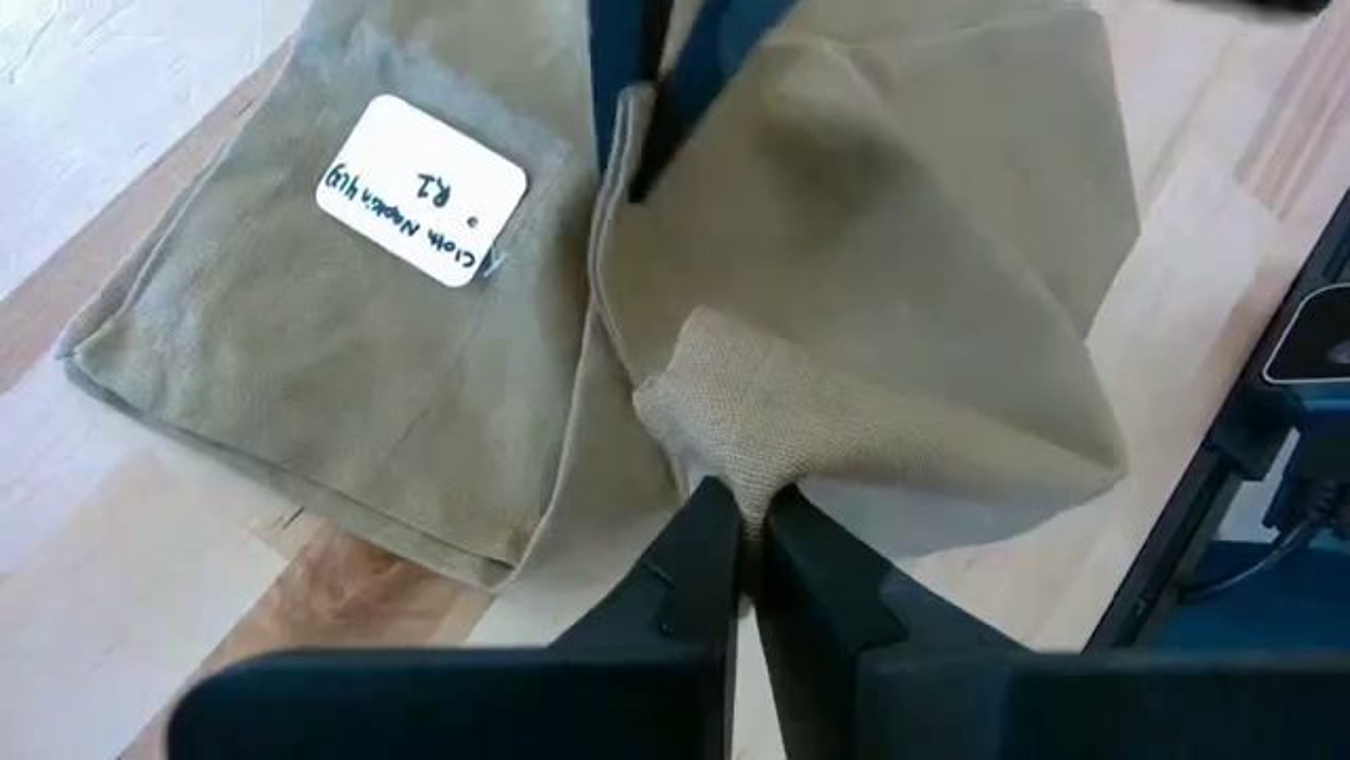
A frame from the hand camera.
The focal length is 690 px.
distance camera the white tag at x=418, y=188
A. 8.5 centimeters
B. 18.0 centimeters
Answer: B
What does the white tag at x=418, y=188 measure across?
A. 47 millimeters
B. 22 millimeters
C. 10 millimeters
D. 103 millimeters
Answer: A
